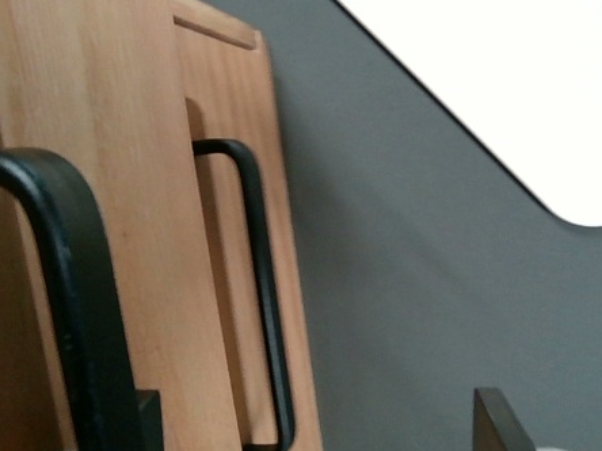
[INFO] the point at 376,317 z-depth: 0.378 meters
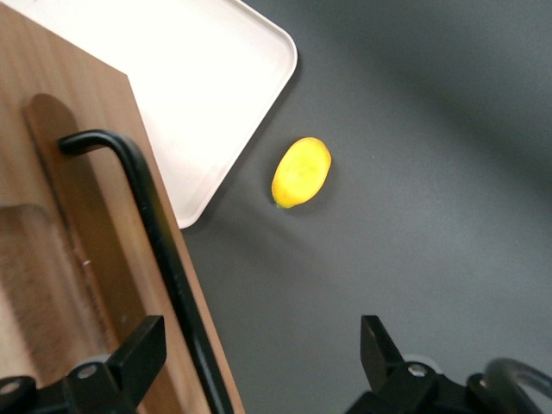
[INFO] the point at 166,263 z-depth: 0.146 meters
